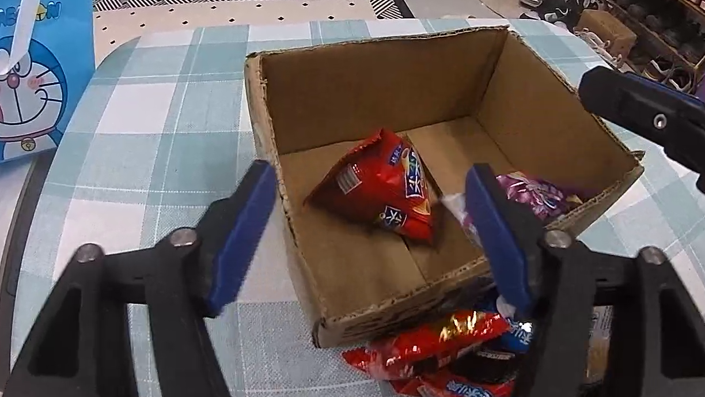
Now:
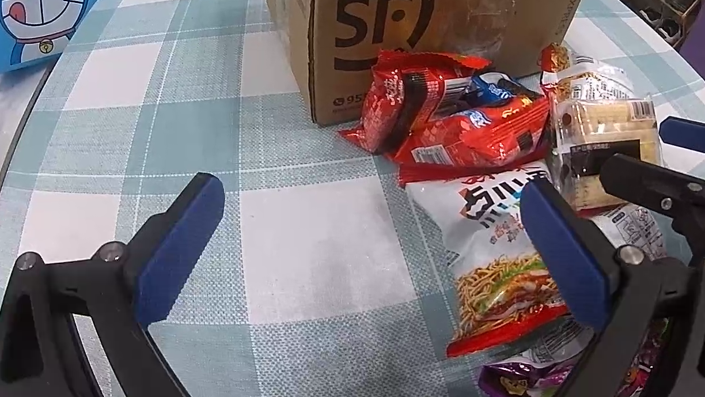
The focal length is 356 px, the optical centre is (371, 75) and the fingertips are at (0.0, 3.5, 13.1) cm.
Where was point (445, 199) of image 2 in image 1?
out of view
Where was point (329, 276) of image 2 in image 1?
out of view
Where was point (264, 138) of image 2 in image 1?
[267, 356]
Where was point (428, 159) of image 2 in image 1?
out of view
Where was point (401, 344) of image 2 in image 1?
out of view
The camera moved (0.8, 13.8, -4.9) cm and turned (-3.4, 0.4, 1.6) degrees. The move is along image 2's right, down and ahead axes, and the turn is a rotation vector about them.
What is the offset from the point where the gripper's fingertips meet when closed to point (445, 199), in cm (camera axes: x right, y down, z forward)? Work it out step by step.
Same point in image 1: out of view, so can't triangulate
Depth ≈ 17.1 cm
Right of the camera ≈ 3.8 cm
Down from the camera ≈ 6.3 cm
From the fingertips = (right, down, depth) - fingertips = (3.8, 6.3, 17.1) - (0.0, 3.5, 13.1) = (3.8, 2.8, 4.0) cm
Between the fingers? no
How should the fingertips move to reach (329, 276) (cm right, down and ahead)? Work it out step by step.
Same point in image 1: out of view, so can't triangulate
Depth ≈ 16.7 cm
Right of the camera ≈ -2.3 cm
Down from the camera ≈ 10.7 cm
From the fingertips = (right, down, depth) - fingertips = (-2.3, 10.7, 16.7) - (0.0, 3.5, 13.1) = (-2.3, 7.2, 3.6) cm
Between the fingers? no
